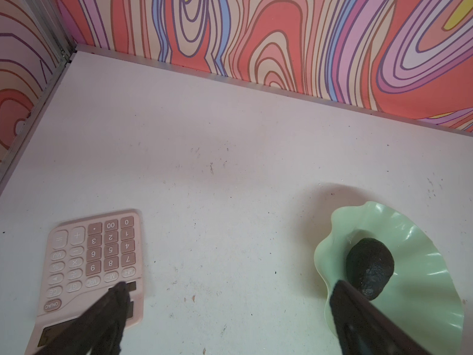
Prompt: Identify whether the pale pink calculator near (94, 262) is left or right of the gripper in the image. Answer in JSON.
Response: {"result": "left"}

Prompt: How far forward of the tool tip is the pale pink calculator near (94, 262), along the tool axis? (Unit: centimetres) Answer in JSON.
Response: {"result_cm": 14.0}

